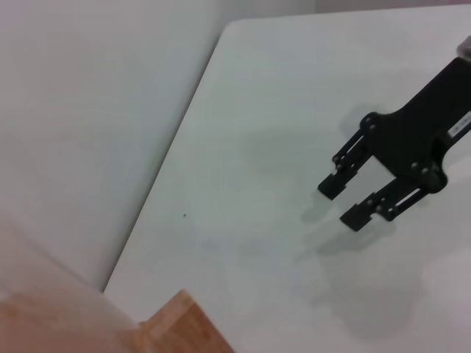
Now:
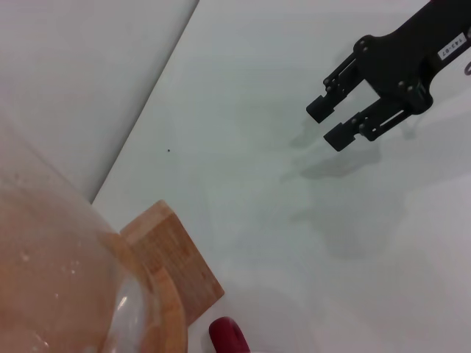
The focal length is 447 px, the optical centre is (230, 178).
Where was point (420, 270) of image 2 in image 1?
[443, 342]
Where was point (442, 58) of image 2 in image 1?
[453, 135]
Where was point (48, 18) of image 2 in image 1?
[69, 101]
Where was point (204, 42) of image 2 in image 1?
[216, 106]
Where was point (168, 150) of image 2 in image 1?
[184, 215]
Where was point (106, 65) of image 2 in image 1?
[124, 137]
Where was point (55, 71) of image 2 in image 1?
[76, 149]
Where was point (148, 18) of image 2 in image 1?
[162, 88]
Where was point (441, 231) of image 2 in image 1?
[461, 300]
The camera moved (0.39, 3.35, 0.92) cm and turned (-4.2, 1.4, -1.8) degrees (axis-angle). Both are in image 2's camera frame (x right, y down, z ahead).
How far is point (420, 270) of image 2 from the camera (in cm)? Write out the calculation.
Match in image 1: (443, 342)
Lens distortion: small
Without the rotation = (443, 342) rotated by (4.2, -1.4, 1.8) degrees = (420, 310)
Disparity in y = 310 − 270 = 40 px
Pixels from centre = 310 − 178 = 132 px
Depth = (focal length × move down − pixels from centre × move ahead) ÷ disparity = (447 × 3.35 − 132 × 0.92) ÷ 40 = (1497.45 − 121.44) ÷ 40 = 1376.01 ÷ 40 = 34.4 cm
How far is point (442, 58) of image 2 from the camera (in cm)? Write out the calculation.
Match in image 1: (453, 135)
Lens distortion: small
Without the rotation = (453, 135) rotated by (4.2, -1.4, 1.8) degrees = (443, 109)
Disparity in y = 109 − 58 = 51 px
Pixels from centre = 109 − 178 = -69 px
Depth = (focal length × move down − pixels from centre × move ahead) ÷ disparity = (447 × 3.35 − (-69) × 0.92) ÷ 51 = (1497.45 − (-63.48)) ÷ 51 = 1560.93 ÷ 51 = 30.6 cm
